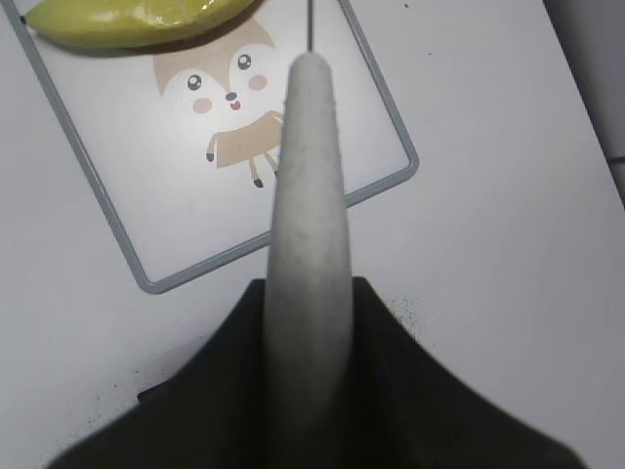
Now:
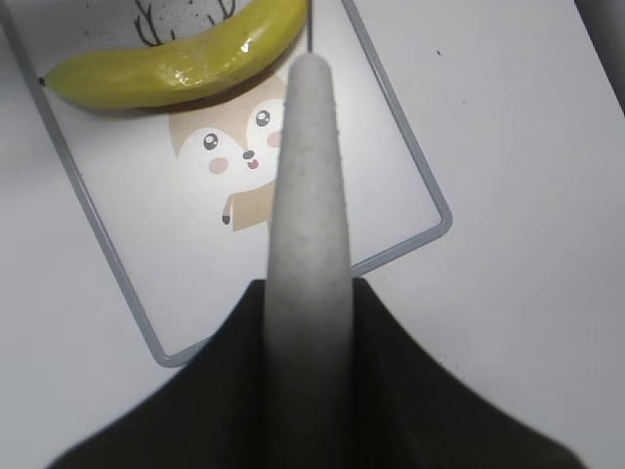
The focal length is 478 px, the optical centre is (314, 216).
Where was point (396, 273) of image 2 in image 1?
[367, 210]
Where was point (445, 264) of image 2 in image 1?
[411, 203]
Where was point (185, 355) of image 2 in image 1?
[168, 282]
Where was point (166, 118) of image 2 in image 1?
[150, 59]
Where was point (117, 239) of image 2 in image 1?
[103, 175]
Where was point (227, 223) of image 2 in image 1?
[211, 160]
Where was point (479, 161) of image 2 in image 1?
[444, 109]
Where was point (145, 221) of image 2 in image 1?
[131, 157]
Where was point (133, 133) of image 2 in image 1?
[118, 72]
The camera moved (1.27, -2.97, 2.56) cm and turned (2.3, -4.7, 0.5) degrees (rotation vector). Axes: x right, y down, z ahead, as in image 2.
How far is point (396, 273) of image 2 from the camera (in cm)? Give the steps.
Match in image 1: (367, 210)
Lens distortion: small
Corrected for the turn = (367, 210) rotated by (-2.3, 4.7, -0.5) degrees = (407, 229)
Shift in y = 229 - 273 = -44 px
Pixels from centre = 229 - 216 = 13 px
Depth = (focal length × move down - pixels from centre × move ahead) / shift = (478 × (-2.97) - 13 × 2.56) / (-44) = (-1419.66 - 33.28) / (-44) = -1452.94 / (-44) = 33.0 cm
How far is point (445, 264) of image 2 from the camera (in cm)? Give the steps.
Match in image 1: (411, 203)
Lens distortion: small
Corrected for the turn = (411, 203) rotated by (-2.3, 4.7, -0.5) degrees = (453, 221)
Shift in y = 221 - 264 = -43 px
Pixels from centre = 221 - 216 = 5 px
Depth = (focal length × move down - pixels from centre × move ahead) / shift = (478 × (-2.97) - 5 × 2.56) / (-43) = (-1419.66 - 12.8) / (-43) = -1432.46 / (-43) = 33.3 cm
